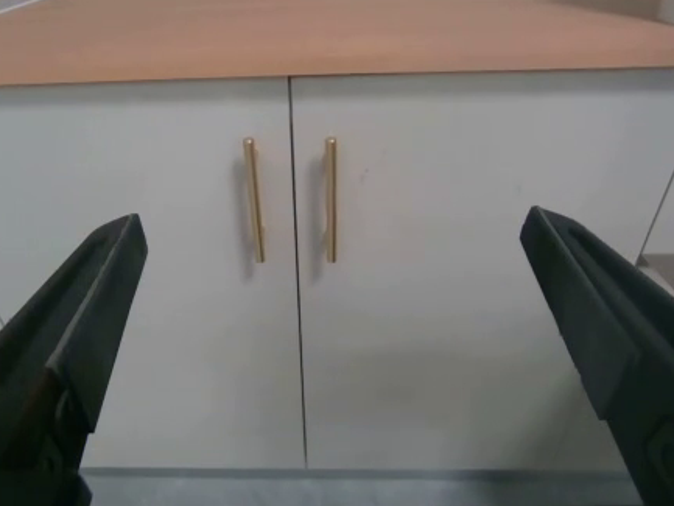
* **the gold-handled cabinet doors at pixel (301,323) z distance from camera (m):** 0.68
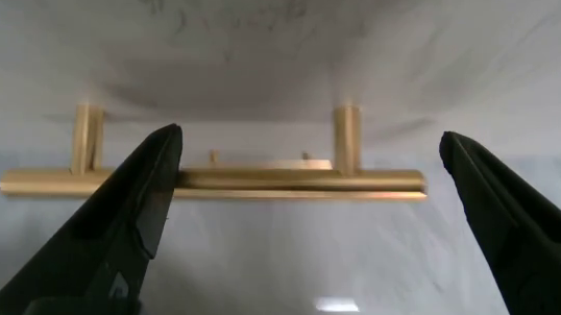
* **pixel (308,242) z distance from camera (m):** 0.59
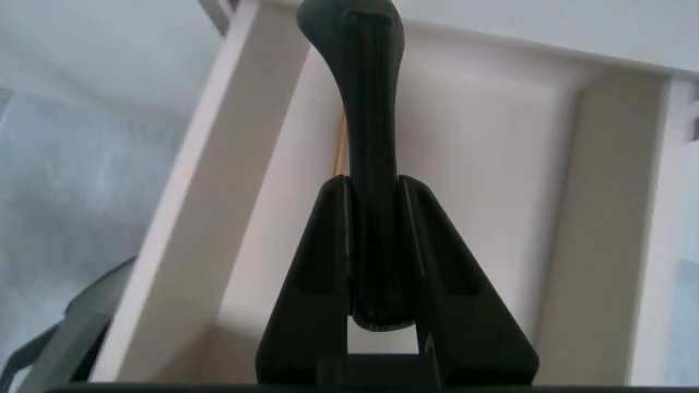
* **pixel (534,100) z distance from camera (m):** 0.42
